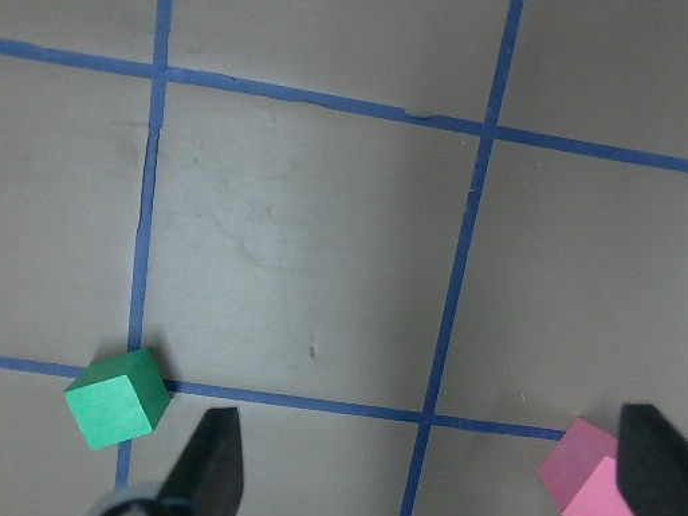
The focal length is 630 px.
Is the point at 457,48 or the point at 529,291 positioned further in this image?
the point at 529,291

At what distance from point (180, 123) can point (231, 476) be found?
365mm

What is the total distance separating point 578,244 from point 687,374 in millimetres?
153

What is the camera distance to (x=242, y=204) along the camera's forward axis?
0.473 m

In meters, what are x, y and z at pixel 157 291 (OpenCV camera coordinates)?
(-0.142, 0.026, 0.489)

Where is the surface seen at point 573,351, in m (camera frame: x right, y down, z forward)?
(0.188, 0.077, 0.502)

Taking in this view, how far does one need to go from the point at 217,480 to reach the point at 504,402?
1.394 feet

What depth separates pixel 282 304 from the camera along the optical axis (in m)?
0.492

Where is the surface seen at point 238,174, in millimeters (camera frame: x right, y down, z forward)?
(-77, -61, 468)

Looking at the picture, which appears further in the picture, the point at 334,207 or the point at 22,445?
the point at 22,445

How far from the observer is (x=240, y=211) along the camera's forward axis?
0.474 meters

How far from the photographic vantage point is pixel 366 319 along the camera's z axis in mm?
495

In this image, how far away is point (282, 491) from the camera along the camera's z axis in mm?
530

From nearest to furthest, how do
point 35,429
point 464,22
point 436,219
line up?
1. point 464,22
2. point 436,219
3. point 35,429

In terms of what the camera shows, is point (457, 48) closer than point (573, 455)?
Yes

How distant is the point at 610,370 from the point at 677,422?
81 mm

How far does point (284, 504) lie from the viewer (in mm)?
534

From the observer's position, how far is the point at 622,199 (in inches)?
18.60

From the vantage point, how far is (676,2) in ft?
1.439

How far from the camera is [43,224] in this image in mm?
476

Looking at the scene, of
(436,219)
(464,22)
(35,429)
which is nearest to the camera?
(464,22)

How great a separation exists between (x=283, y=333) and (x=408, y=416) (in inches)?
4.91

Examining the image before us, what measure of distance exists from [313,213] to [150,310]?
0.146 metres
